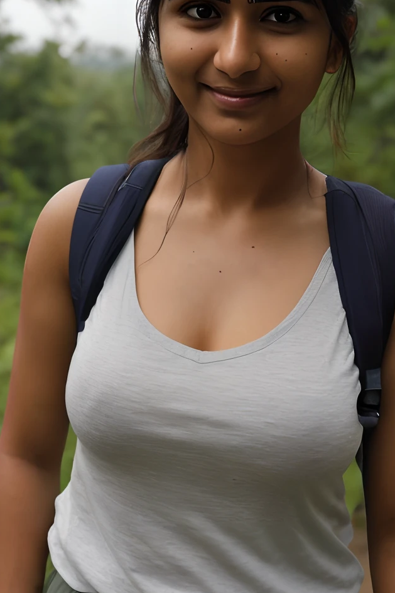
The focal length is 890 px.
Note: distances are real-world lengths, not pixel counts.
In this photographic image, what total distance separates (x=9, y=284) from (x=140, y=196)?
481 cm

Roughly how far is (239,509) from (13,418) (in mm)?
461

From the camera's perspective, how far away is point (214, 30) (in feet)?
4.02

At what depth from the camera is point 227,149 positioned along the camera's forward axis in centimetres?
136

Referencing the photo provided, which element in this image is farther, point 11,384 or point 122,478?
point 11,384

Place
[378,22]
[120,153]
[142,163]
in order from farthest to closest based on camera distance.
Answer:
[120,153]
[378,22]
[142,163]

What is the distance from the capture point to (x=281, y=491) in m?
1.21

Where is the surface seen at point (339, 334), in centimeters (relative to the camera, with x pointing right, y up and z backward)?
(19, -5, -122)

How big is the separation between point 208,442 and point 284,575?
0.80 ft

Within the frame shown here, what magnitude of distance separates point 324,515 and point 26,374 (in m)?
0.52

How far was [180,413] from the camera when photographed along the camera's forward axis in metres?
1.17

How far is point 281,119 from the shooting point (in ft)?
4.13

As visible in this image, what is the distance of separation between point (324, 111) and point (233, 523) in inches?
29.0

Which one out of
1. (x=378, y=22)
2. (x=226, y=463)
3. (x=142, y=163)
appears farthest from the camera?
(x=378, y=22)

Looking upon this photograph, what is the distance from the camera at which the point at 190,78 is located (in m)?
1.25

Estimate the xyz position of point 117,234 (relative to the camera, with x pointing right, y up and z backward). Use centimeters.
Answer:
(-12, 9, -132)

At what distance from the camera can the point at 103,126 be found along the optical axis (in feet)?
29.2

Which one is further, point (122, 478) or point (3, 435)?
point (3, 435)

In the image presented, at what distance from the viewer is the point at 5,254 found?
644cm

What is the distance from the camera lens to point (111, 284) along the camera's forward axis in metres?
1.29

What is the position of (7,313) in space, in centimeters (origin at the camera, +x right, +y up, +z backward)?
(-113, -10, -526)

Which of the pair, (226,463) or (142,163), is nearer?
(226,463)

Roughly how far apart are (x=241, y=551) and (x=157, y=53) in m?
0.78
